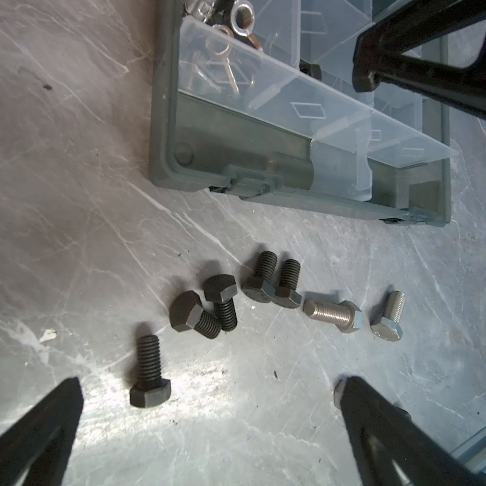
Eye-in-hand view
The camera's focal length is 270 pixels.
<question>Subtracting the camera distance of the black bolt seen at [151, 392] from that of the silver bolt seen at [386, 328], is the result negative or positive?</question>
<answer>positive</answer>
<question>After turning the printed photo 180 degrees, which side of the black bolt seen at [151, 392] is the silver bolt seen at [386, 328] on, right or left?</question>
<answer>left</answer>
<question>In a swap of the silver bolt seen at [386, 328] and the black bolt seen at [151, 392], is the black bolt seen at [151, 392]'s trip across the image toward the left or right?</question>
<answer>right</answer>
